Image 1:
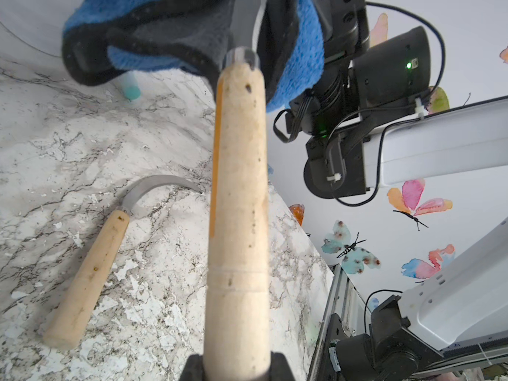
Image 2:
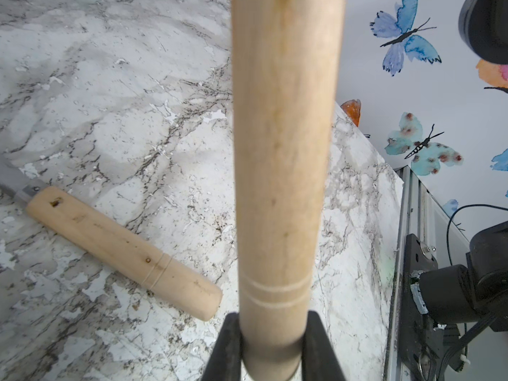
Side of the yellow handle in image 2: left.
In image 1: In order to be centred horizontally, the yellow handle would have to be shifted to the right.
